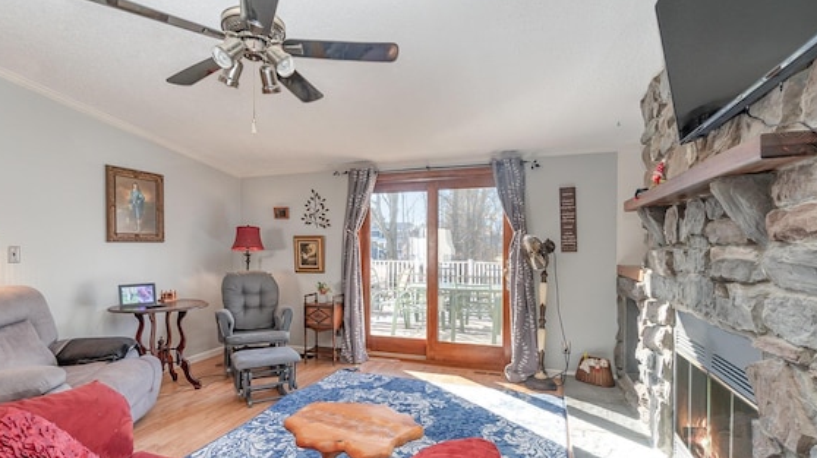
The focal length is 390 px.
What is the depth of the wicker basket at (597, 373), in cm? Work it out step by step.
Opposite edges: (575, 373), (613, 374)
Physical size ≈ 34.9 cm
Apparent size = √((613 - 575)² + (374 - 373)²) = 38 px
Depth = focal length · physical size / apparent size = 390 · 34.9 / 38 = 358.2 cm
